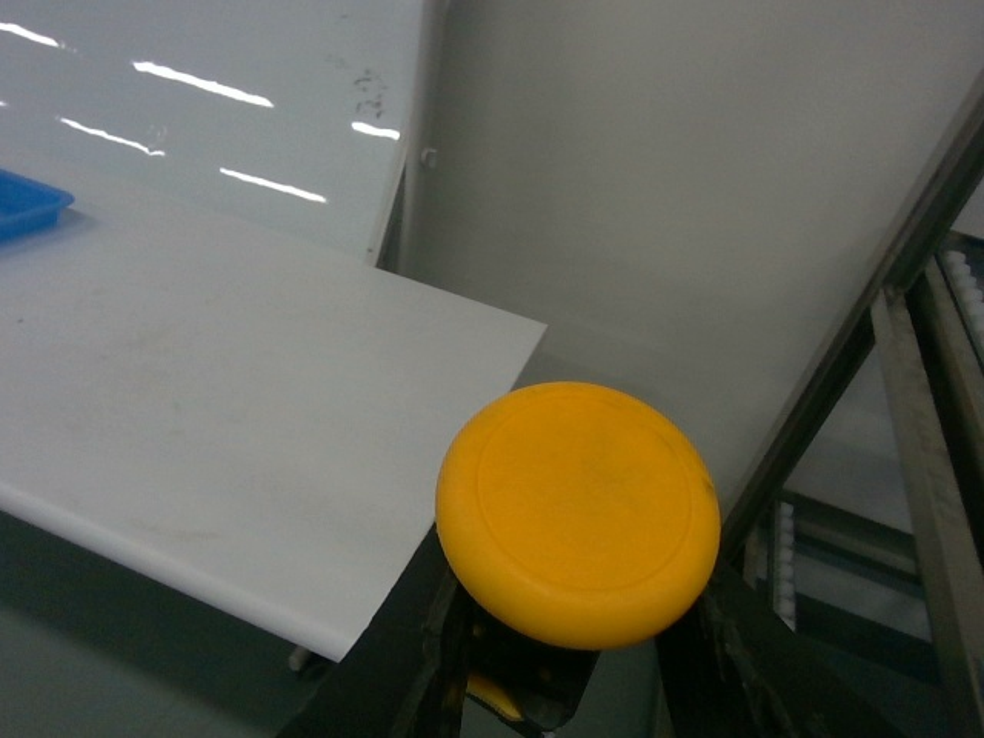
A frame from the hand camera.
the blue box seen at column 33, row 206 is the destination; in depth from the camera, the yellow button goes farther
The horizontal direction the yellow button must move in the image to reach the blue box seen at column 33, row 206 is left.
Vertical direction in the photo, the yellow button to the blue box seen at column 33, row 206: up.
